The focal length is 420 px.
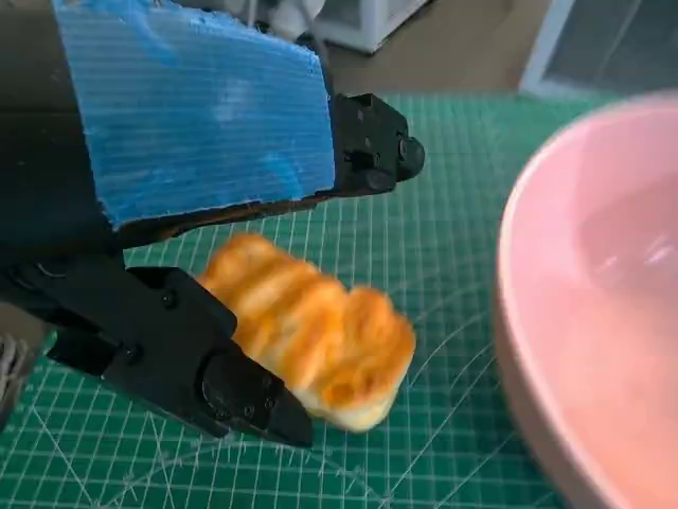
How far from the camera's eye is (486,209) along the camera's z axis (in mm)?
266

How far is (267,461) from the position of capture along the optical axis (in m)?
0.19

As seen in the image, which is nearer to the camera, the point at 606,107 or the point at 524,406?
the point at 524,406

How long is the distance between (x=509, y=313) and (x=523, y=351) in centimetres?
1.1

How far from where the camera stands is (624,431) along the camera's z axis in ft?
0.59

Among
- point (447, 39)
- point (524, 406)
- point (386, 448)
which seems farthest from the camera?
point (447, 39)

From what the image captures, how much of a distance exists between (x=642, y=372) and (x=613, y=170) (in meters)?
0.10

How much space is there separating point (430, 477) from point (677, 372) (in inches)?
5.04

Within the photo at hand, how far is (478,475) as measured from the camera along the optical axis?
0.594ft

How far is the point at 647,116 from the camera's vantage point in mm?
173

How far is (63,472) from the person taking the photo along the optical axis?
0.618ft

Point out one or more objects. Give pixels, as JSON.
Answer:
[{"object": "bread", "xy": [319, 334]}]

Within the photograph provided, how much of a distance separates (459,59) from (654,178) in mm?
1388

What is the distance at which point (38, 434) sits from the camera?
0.20 m

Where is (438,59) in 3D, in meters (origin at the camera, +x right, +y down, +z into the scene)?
(0.341, -0.671, 1.406)

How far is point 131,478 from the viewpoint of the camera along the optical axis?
18.6 centimetres

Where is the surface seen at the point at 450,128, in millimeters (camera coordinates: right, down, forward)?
(84, -96, 310)

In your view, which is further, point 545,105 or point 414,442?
point 545,105
